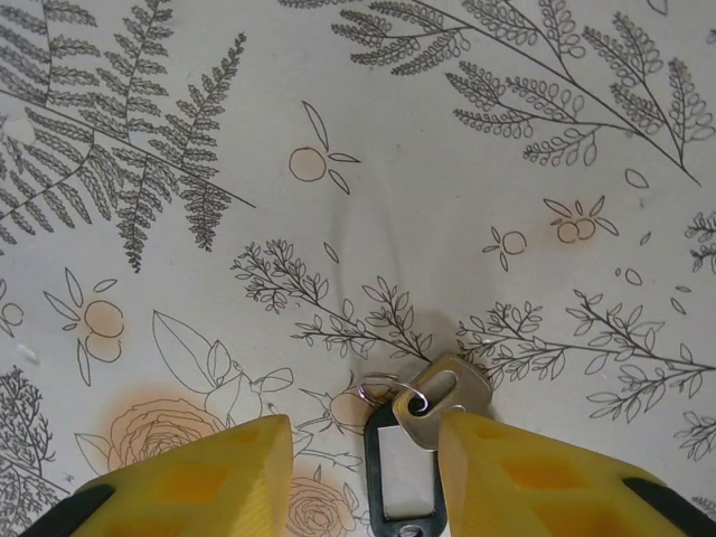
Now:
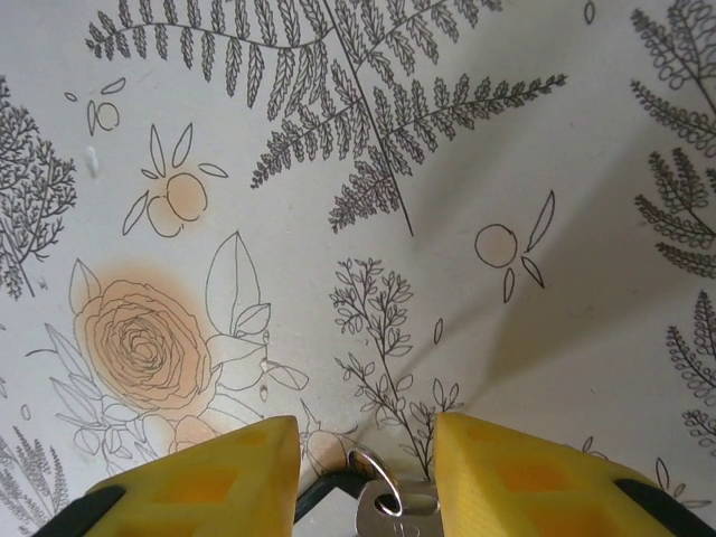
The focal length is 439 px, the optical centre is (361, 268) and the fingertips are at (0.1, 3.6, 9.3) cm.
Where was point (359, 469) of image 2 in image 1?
[382, 401]
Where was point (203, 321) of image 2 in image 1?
[189, 396]
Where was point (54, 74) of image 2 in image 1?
out of view
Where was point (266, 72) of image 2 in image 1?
[80, 192]
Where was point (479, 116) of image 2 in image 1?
[220, 100]
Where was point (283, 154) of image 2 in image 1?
[136, 233]
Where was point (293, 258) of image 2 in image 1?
[203, 294]
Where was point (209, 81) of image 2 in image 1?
[53, 230]
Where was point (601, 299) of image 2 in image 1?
[398, 134]
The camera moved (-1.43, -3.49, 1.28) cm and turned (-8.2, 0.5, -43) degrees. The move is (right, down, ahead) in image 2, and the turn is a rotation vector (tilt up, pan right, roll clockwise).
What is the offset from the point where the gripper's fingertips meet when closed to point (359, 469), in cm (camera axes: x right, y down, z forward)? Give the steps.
Same point in image 1: (382, 401)
Lens distortion: small
Without the rotation = (382, 401) rotated by (8.2, -0.5, 43) degrees = (307, 318)
Parallax in y = 318 − 469 = -151 px
Pixels from centre = 318 − 268 = 50 px
Depth = (focal length × move down − pixels from centre × move ahead) ÷ parallax = (439 × (-3.49) − 50 × 1.28) ÷ (-151) = (-1532.11 − 64) ÷ (-151) = -1596.11 ÷ (-151) = 10.6 cm
Right of the camera = (x − centre x) × depth ÷ focal length = (359 − 361) × 10.6 ÷ 439 = 0.0 cm
Down from the camera = (y − centre y) × depth ÷ focal length = (469 − 268) × 10.6 ÷ 439 = 4.9 cm
Offset = (right, down, depth) − fingertips = (0.0, 4.9, 10.6) − (0.1, 3.6, 9.3) = (-0.1, 1.3, 1.3) cm
Would closing now pinch that exact spot? maybe
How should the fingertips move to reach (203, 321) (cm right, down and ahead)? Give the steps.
Same point in image 1: (189, 396)
Lens distortion: small
Without the rotation = (189, 396) rotated by (8.2, -0.5, 43) degrees = (168, 186)
Parallax in y = 186 − 321 = -135 px
Pixels from centre = 186 − 268 = -82 px
Depth = (focal length × move down − pixels from centre × move ahead) ÷ parallax = (439 × (-3.49) − (-82) × 1.28) ÷ (-135) = (-1532.11 − (-104.96)) ÷ (-135) = -1427.15 ÷ (-135) = 10.6 cm
Right of the camera = (x − centre x) × depth ÷ focal length = (203 − 361) × 10.6 ÷ 439 = -3.8 cm
Down from the camera = (y − centre y) × depth ÷ focal length = (321 − 268) × 10.6 ÷ 439 = 1.3 cm
Offset = (right, down, depth) − fingertips = (-3.8, 1.3, 10.6) − (0.1, 3.6, 9.3) = (-3.9, -2.3, 1.3) cm
Would closing now pinch that exact spot? no
